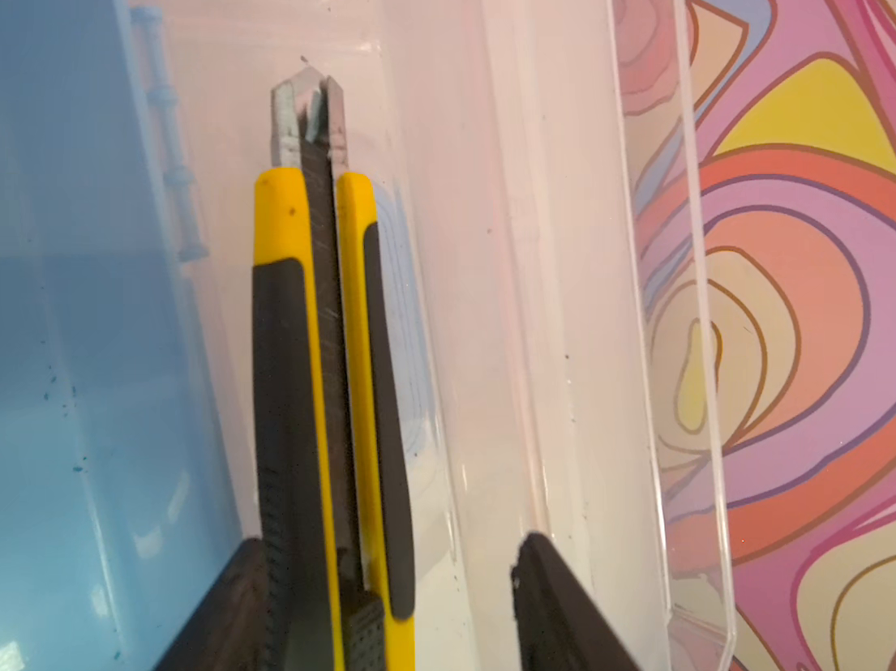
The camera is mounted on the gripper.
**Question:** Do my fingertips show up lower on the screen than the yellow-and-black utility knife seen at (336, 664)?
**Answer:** no

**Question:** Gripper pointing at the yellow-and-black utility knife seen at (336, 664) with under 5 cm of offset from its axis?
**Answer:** yes

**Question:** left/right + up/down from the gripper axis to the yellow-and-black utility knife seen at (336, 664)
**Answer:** 1.0 cm left, 3.4 cm down

